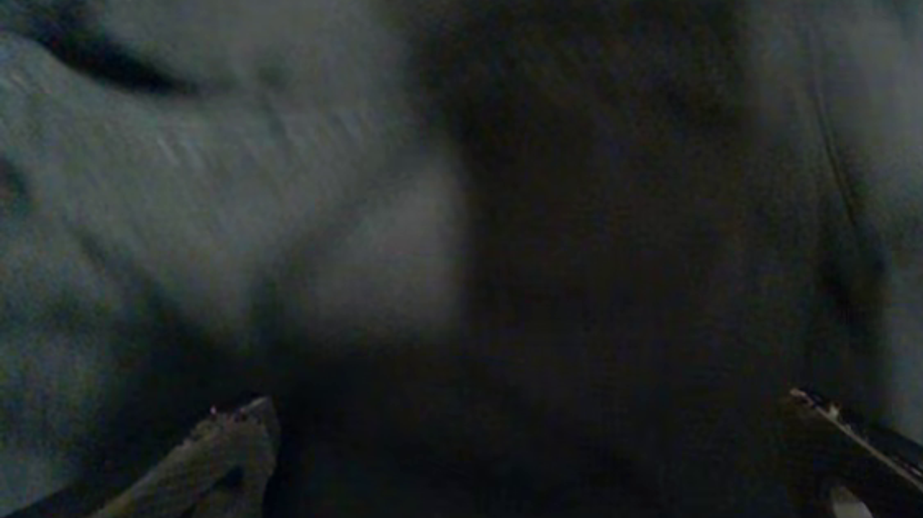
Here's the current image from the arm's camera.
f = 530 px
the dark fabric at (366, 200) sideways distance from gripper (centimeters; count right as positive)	-3.7
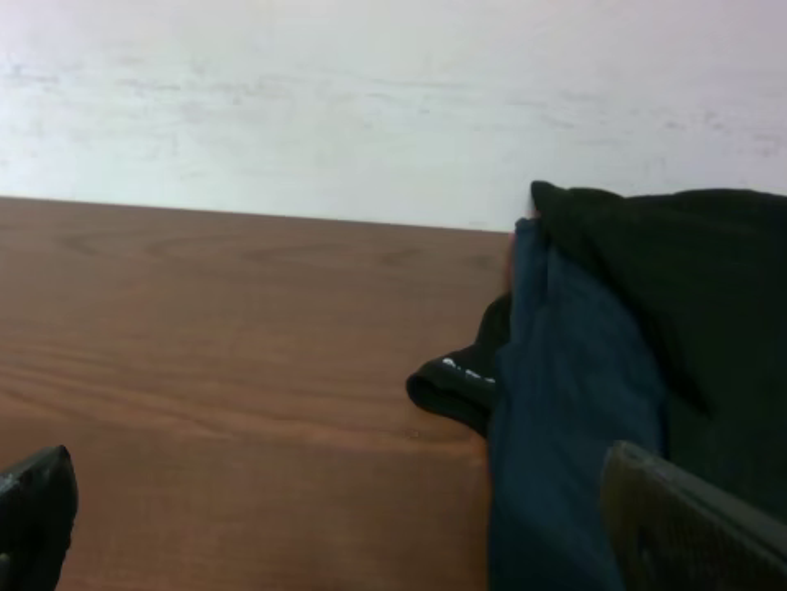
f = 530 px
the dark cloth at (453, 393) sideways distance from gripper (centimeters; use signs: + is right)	7.7
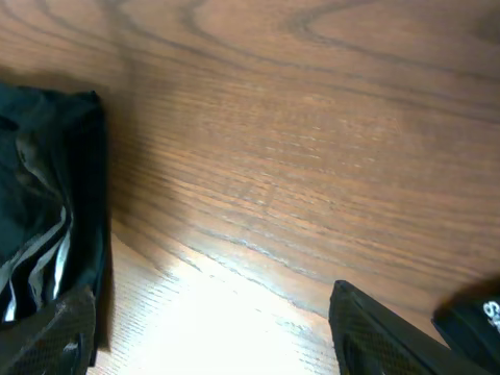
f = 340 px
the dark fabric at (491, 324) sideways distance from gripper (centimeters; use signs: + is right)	17.4
